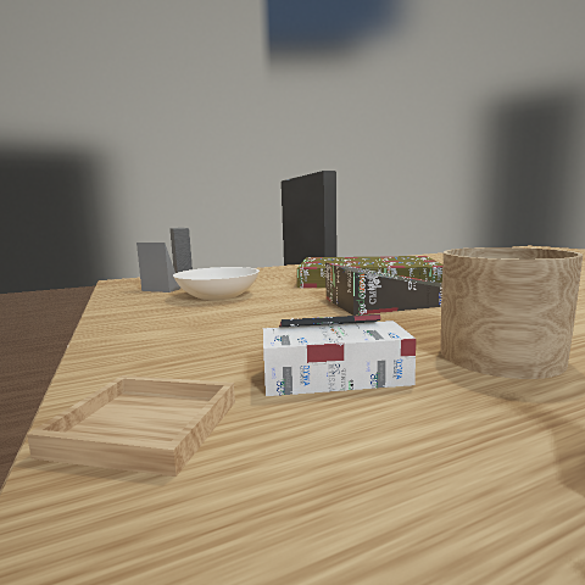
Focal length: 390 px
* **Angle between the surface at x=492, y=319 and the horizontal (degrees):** 89
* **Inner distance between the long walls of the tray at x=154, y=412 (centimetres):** 6
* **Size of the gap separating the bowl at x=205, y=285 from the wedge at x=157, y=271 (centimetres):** 3
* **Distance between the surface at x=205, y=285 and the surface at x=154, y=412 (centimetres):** 27
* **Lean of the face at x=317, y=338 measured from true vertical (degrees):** 90
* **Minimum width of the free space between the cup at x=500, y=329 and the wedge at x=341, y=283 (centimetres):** 10
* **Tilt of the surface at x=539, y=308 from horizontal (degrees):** 89
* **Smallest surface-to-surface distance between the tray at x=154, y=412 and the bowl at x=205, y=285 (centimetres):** 23
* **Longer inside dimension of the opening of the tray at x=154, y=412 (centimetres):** 6
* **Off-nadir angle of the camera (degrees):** 79
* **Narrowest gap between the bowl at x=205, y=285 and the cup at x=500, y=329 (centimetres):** 25
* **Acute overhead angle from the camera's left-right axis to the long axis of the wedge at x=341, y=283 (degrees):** 14
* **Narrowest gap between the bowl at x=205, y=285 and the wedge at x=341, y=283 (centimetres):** 9
